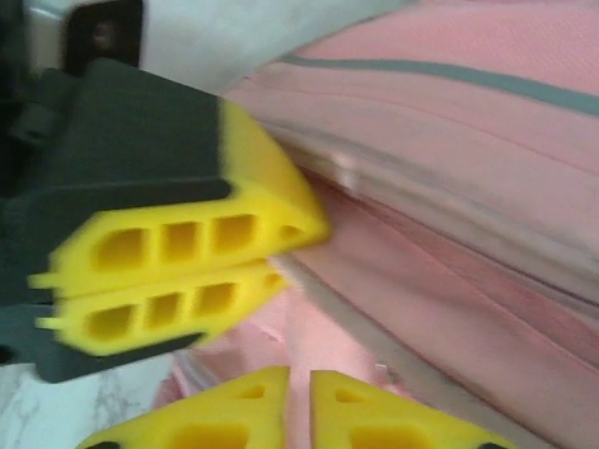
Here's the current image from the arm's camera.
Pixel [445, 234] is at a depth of 5 in.
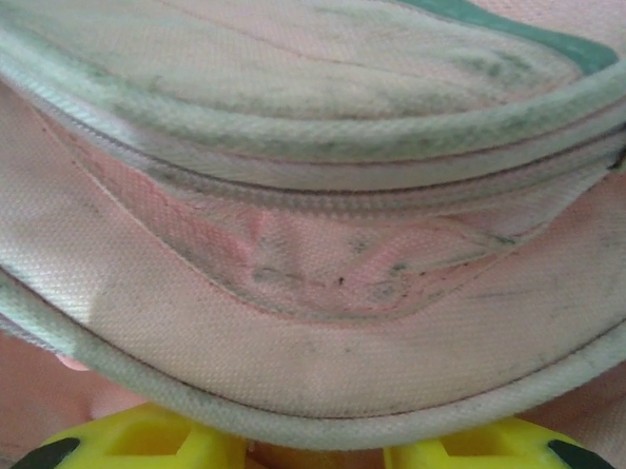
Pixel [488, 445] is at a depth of 3 in.
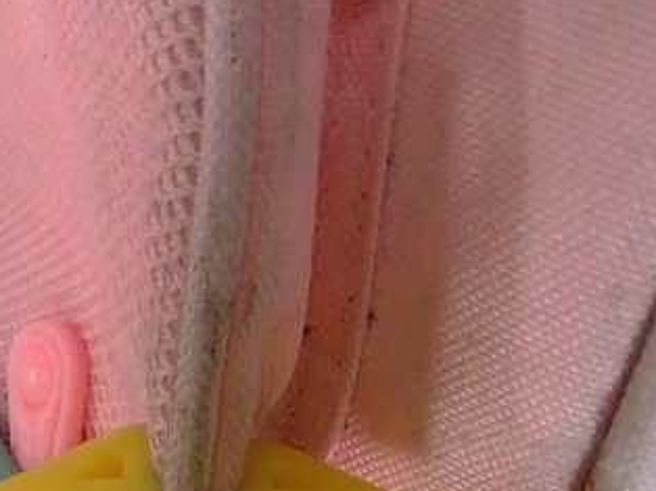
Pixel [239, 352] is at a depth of 3 in.
